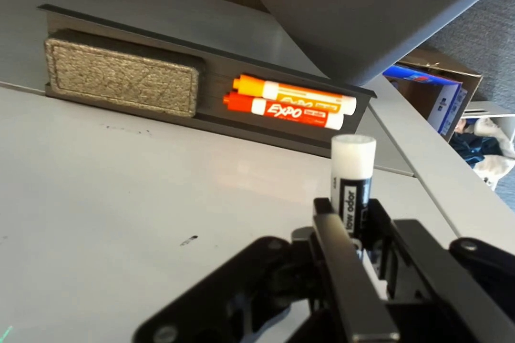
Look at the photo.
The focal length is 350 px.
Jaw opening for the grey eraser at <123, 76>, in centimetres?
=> My estimate is 6 centimetres.
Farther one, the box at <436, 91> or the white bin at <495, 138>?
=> The farther one is the white bin.
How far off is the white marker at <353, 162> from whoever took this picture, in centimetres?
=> Roughly 14 centimetres from the viewpoint.
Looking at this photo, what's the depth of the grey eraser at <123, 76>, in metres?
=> The grey eraser at <123, 76> sits about 0.31 metres away.
